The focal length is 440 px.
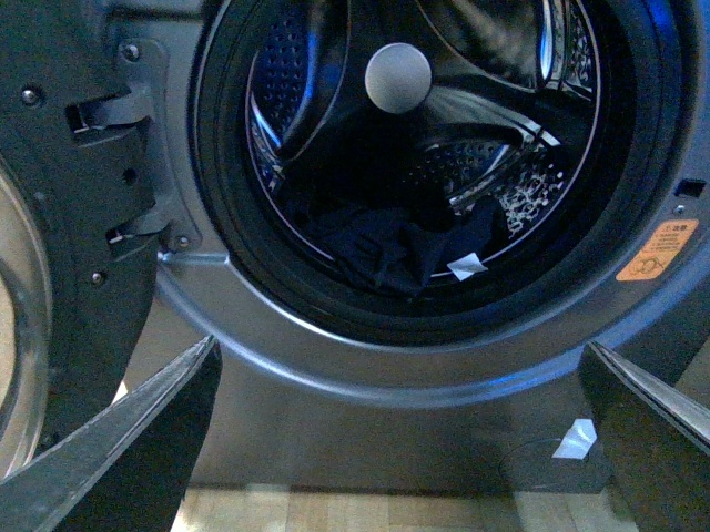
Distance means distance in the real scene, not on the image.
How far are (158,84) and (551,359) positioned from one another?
0.41 m

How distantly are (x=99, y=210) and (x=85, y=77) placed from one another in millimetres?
74

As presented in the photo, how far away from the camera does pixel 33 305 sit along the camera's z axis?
22.9 cm

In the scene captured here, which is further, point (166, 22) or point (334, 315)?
point (334, 315)

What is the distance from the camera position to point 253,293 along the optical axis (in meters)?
0.39

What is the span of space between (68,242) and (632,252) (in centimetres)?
41.1

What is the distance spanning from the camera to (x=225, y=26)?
0.28 m

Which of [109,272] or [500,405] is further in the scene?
[500,405]

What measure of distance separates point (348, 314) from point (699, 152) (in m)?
0.30

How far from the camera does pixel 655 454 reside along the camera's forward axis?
76 millimetres

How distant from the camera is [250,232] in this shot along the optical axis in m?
0.37

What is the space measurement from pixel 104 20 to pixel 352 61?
49.9 cm

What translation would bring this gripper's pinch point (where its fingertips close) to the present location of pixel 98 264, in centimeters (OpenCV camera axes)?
(-16.8, -2.3, 16.9)

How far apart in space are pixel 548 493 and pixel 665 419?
62.0 cm

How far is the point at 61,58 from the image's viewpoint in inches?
8.88

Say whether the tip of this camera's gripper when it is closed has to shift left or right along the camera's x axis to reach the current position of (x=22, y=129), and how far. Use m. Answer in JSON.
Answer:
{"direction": "left", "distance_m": 0.172}

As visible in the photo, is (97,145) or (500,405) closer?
(97,145)

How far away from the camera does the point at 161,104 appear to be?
291 millimetres

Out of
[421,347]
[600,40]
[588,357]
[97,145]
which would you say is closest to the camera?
[588,357]

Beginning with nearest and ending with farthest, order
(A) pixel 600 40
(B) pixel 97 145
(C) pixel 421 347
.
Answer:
1. (B) pixel 97 145
2. (A) pixel 600 40
3. (C) pixel 421 347

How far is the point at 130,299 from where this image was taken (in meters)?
0.31

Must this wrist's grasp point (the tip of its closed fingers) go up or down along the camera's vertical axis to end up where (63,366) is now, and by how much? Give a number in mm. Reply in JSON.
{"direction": "down", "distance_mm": 37}

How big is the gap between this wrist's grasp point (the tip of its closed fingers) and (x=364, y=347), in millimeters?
331

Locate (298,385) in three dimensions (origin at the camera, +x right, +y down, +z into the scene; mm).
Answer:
(-55, 112, 439)

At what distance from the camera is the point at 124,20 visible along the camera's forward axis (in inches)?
10.45

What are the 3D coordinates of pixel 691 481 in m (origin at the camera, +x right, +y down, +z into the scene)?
(0.053, 0.033, 0.069)

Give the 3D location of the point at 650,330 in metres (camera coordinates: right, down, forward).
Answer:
(0.294, 0.058, 0.436)
